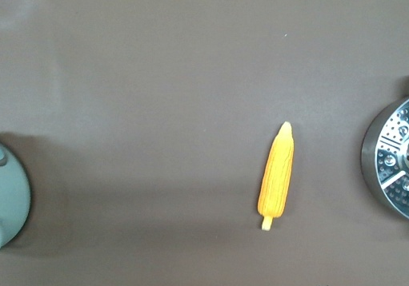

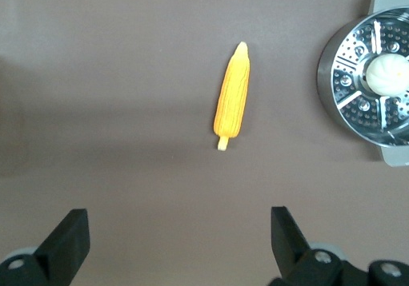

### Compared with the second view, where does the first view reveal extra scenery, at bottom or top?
top

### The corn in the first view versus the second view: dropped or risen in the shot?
dropped

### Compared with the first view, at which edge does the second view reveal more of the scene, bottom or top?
bottom

